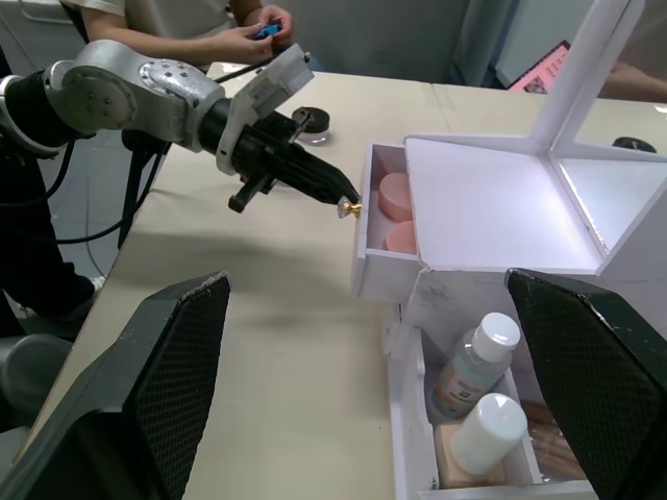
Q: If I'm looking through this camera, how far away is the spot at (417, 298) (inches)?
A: It's roughly 10.5 inches from the lens.
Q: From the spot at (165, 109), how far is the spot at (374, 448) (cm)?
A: Approximately 29.8 centimetres.
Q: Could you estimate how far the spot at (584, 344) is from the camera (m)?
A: It's about 0.073 metres away.
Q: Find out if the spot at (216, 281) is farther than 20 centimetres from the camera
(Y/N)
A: N
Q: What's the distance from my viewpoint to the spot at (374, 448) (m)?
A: Somewhere near 0.287 metres.
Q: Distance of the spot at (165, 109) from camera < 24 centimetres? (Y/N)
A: N
